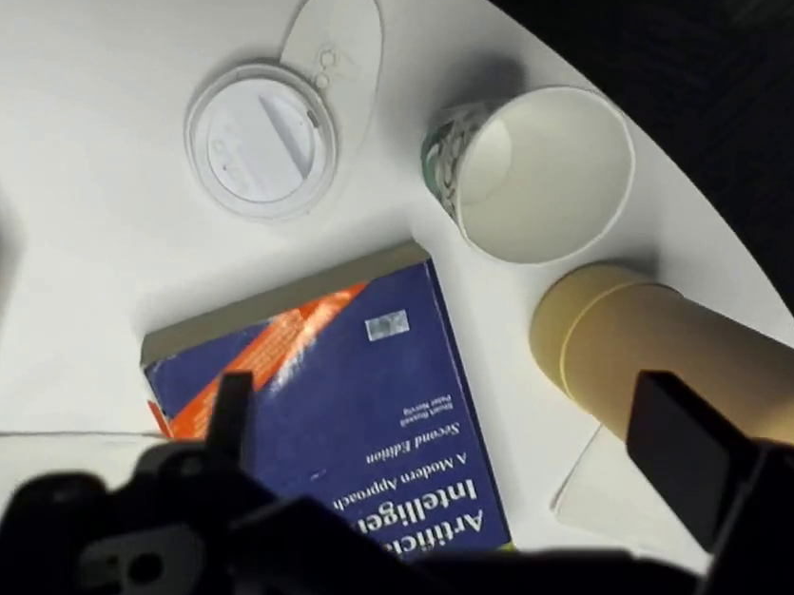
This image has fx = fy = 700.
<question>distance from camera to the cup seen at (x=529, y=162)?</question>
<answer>~41 cm</answer>
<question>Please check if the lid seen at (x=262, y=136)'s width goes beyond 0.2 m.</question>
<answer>no</answer>
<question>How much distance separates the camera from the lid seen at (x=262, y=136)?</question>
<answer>~41 cm</answer>
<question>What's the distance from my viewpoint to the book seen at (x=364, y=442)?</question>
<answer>~45 cm</answer>
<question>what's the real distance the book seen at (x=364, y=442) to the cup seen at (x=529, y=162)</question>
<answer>~20 cm</answer>
